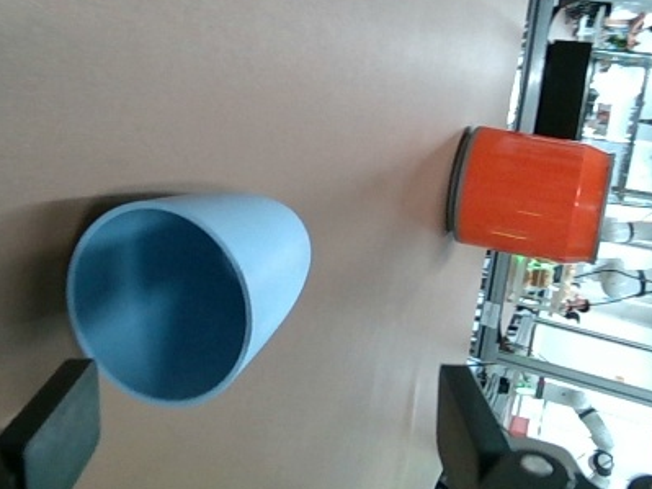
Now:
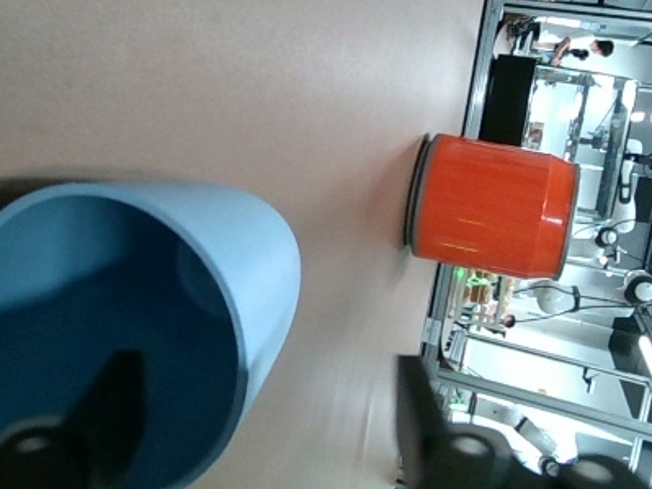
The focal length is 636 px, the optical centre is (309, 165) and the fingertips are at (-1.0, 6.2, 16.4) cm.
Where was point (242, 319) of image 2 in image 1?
[252, 299]
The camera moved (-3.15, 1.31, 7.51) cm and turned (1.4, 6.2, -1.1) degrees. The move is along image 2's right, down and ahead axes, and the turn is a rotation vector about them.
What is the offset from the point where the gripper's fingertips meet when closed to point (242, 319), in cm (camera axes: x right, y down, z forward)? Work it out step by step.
In image 1: (252, 299)
Lens distortion: small
With the camera's turn undone = (252, 299) rotated by (-1.4, -6.2, 1.1) degrees = (178, 316)
Parallax in x = 178 − 242 = -64 px
Pixels from centre = 178 − 309 = -131 px
Depth = (focal length × move right − pixels from centre × move ahead) ÷ parallax = (636 × (-3.15) − (-131) × 7.51) ÷ (-64) = (-2003.4 − (-983.81)) ÷ (-64) = -1019.59 ÷ (-64) = 15.9 cm
Right of the camera = (x − centre x) × depth ÷ focal length = (242 − 309) × 15.9 ÷ 636 = -1.7 cm
Down from the camera = (y − centre y) × depth ÷ focal length = (319 − 165) × 15.9 ÷ 636 = 3.8 cm
From the fingertips = (right, down, depth) − fingertips = (-1.7, 3.8, 15.9) − (-1.0, 6.2, 16.4) = (-0.7, -2.4, -0.5) cm
Is that point where the fingertips would close? no
